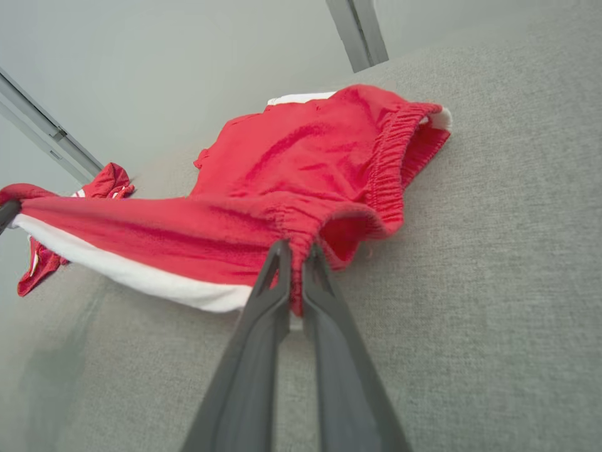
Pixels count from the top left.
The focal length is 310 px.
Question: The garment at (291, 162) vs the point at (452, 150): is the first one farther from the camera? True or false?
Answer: True.

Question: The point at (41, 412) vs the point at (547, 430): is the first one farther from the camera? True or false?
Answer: True.

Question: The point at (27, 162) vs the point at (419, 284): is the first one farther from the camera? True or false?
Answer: True.

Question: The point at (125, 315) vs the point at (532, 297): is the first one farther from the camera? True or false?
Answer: True.

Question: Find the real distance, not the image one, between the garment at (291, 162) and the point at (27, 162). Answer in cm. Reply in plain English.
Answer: The garment at (291, 162) and the point at (27, 162) sit about 110.8 cm from each other.

